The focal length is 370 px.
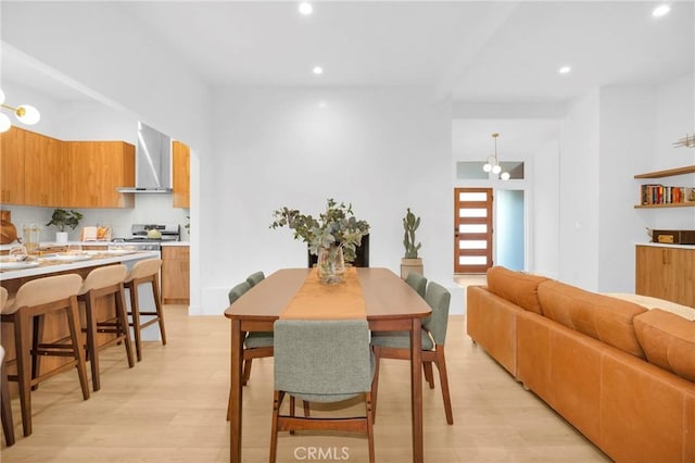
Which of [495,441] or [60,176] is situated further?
[60,176]

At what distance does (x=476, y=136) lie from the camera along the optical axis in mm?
6730

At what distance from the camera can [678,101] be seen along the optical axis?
4.76 m

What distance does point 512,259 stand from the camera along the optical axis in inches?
330

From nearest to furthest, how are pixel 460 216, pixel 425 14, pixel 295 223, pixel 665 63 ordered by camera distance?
pixel 295 223 → pixel 425 14 → pixel 665 63 → pixel 460 216

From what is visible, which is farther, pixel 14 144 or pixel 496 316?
pixel 14 144

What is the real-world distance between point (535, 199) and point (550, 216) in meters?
0.76

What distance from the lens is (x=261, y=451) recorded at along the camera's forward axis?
184 cm

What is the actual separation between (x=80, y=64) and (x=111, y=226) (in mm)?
3533

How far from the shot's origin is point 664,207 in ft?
15.3

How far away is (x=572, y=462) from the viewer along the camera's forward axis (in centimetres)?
175

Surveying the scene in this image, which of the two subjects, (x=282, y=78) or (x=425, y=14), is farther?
(x=282, y=78)

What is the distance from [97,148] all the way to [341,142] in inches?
135

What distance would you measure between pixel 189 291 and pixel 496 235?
21.4ft

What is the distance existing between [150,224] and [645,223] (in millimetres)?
7045

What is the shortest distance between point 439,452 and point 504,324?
1142 millimetres

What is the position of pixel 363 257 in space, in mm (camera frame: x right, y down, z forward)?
(214, 347, 5027)

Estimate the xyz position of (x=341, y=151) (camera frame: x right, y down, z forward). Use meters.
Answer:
(-0.08, -1.09, 5.04)

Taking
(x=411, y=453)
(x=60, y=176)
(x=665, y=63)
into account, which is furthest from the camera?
(x=60, y=176)

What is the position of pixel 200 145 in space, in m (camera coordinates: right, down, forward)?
(-1.83, -1.07, 4.59)

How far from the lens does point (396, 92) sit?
5.01 meters

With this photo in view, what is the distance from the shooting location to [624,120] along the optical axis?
16.5 ft

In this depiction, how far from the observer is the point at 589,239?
5.24m
